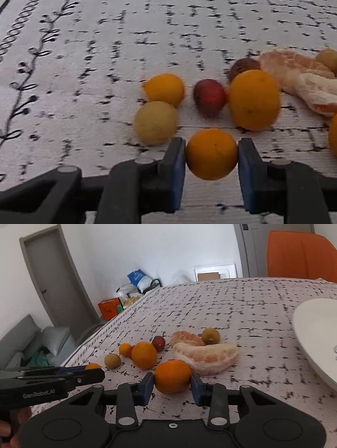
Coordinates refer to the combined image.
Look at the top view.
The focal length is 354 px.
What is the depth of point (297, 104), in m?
0.263
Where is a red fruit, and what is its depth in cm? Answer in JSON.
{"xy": [210, 97], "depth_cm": 22.5}
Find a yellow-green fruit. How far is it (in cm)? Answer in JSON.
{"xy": [156, 121], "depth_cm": 20.0}
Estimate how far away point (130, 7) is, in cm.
33.8
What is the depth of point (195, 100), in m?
0.231
